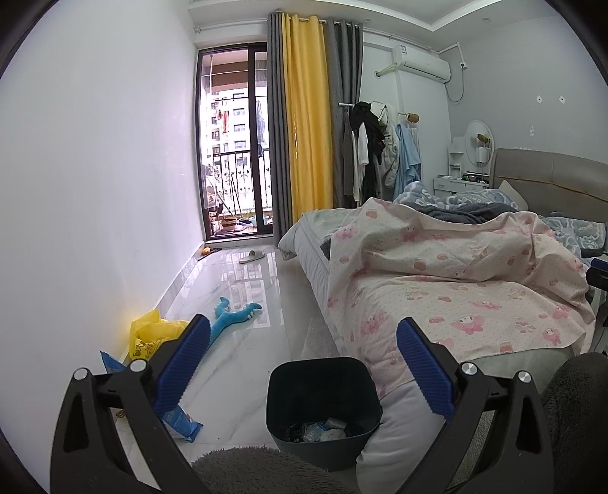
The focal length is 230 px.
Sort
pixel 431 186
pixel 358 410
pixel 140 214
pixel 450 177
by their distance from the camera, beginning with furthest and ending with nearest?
pixel 431 186, pixel 450 177, pixel 140 214, pixel 358 410

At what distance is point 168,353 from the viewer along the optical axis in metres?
0.082

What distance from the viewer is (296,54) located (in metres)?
1.651

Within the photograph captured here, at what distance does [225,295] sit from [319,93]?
1.937m

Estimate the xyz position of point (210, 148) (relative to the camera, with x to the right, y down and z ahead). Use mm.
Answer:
(-1188, -1339, 2662)

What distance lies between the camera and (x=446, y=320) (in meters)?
0.341

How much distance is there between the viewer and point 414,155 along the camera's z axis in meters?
1.987

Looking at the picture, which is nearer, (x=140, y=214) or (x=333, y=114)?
(x=140, y=214)

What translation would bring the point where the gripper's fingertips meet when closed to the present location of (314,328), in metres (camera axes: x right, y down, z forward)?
(0.055, 0.323, 0.928)

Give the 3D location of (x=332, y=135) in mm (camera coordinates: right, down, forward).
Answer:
(285, -1109, 2024)

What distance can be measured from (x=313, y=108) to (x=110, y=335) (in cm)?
227.0

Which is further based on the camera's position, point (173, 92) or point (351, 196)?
point (351, 196)

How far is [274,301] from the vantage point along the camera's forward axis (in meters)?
1.312

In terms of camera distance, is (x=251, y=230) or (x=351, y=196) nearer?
(x=351, y=196)

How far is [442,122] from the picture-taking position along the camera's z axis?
7.271 ft

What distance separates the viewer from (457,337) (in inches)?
11.78

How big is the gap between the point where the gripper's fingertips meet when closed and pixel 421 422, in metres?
0.287

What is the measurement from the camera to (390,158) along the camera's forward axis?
210.3 cm

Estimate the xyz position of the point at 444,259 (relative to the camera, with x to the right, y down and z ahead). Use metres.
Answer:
(0.347, 0.019, 0.497)

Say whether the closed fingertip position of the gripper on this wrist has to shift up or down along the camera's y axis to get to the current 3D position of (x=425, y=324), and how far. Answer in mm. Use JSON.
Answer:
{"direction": "down", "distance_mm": 90}

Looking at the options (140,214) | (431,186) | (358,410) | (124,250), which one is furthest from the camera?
(431,186)

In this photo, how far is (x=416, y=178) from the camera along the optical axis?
209.6 centimetres

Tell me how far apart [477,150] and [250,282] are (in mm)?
2547

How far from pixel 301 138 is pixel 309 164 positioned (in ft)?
0.861

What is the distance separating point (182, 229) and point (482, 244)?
1892 mm

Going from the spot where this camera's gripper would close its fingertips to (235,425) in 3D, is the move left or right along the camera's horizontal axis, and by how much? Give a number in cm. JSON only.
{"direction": "left", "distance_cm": 21.4}

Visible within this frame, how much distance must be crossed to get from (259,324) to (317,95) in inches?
79.68
